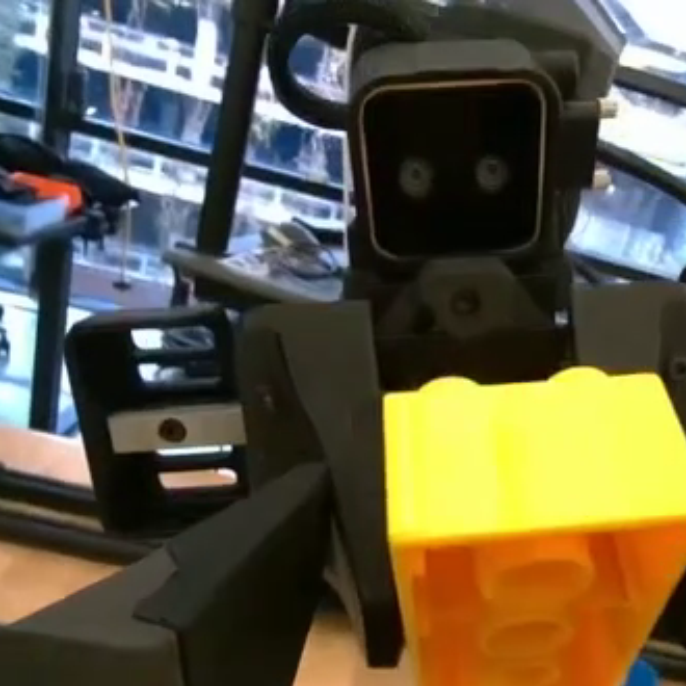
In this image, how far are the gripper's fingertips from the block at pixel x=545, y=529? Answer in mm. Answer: 42 mm.
